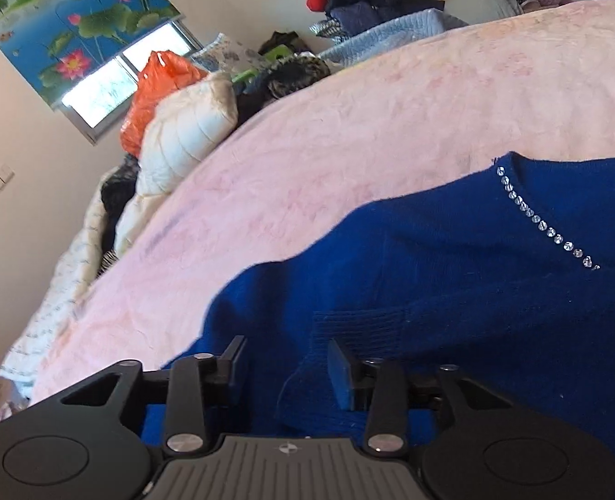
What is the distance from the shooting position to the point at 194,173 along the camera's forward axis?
0.773 meters

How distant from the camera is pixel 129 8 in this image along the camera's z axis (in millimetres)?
1842

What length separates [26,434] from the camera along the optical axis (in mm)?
42

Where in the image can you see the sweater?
(474,277)

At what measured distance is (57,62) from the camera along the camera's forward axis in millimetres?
1581

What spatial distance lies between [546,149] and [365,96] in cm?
35.9

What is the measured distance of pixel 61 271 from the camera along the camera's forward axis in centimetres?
111.8

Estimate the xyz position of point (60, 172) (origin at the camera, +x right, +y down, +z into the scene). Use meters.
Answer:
(-1.586, -0.524, 1.742)

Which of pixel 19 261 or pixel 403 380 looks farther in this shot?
pixel 19 261

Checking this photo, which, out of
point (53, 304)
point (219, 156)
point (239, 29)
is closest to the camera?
point (219, 156)

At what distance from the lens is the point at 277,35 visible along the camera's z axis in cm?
242.9

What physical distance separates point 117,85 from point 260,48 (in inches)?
47.83

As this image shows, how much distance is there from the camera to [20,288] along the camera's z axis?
62.39 inches

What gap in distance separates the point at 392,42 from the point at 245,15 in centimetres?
243.8

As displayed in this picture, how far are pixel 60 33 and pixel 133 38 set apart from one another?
1.906 ft

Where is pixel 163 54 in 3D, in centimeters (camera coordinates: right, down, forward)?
(-54.0, -76.2, 107.3)

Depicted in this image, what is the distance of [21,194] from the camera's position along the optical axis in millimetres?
1568

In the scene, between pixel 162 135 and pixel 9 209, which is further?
pixel 9 209
